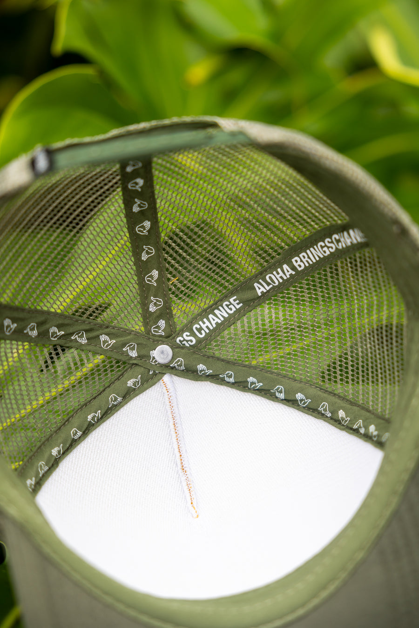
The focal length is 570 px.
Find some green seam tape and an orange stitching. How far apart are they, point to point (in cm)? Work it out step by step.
Green seam tape: pixel (272, 281), depth ≈ 28.6 cm
Orange stitching: pixel (180, 453), depth ≈ 28.5 cm
Offset in the image plane ≈ 9.7 cm
Depth offset = 28.6 − 28.5 = 0.1 cm
Distance = √(offset in the image plane² + depth offset²) = √(9.7² + 0.1²) = 9.7 cm
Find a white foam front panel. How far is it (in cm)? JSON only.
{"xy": [230, 478], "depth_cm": 27.6}
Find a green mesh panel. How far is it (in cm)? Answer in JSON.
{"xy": [330, 331], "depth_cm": 28.1}
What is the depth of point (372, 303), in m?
0.262
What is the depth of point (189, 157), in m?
0.242
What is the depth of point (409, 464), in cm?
18.6
